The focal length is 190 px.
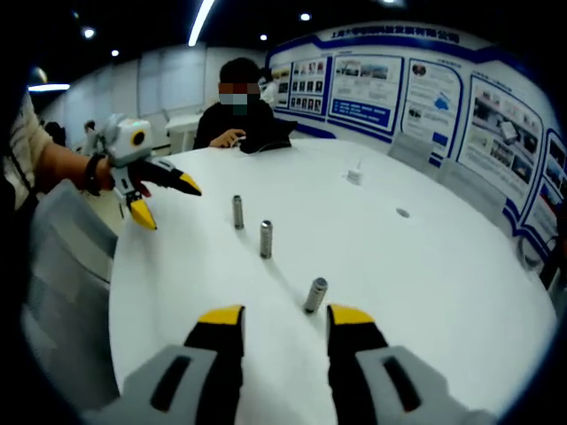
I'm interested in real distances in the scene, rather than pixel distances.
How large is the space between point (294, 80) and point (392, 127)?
2.277 meters

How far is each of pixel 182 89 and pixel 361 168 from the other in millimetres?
4382

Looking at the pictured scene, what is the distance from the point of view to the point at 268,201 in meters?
0.380

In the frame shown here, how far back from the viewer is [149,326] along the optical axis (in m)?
0.142

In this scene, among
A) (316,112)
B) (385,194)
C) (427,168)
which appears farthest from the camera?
(316,112)

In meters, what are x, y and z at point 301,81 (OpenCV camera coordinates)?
(0.278, -2.546, 2.782)

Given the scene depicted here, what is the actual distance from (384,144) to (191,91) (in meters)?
4.030

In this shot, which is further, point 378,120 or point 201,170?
point 378,120

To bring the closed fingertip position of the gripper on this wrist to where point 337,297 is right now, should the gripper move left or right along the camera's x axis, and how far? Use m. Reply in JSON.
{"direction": "right", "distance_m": 0.058}

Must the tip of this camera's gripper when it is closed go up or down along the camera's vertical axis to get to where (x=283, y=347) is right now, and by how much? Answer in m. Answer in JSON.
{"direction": "down", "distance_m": 0.068}

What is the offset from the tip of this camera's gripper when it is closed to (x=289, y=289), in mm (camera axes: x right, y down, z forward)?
(-1, 25, 91)

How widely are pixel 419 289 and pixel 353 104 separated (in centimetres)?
265.7

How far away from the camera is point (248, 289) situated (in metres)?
0.211

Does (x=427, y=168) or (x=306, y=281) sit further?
(x=427, y=168)

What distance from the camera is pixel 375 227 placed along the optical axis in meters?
0.337

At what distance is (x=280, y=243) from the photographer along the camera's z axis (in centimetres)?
28.3

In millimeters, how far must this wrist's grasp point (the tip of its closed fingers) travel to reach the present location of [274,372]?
86

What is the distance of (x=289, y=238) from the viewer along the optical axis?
293 millimetres

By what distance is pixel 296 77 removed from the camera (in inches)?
112.20

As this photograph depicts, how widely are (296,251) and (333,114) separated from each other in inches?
112.39

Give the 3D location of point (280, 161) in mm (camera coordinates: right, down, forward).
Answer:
(-21, -189, 597)

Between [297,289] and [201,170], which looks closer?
[297,289]

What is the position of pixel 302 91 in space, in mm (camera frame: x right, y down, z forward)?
(292, -2349, 2861)

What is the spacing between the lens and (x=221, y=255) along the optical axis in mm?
250

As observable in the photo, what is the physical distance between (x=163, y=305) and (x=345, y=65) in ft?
10.040

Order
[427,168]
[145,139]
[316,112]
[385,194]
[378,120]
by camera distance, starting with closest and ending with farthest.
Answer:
[145,139] < [385,194] < [427,168] < [378,120] < [316,112]

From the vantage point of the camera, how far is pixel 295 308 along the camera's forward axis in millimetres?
195
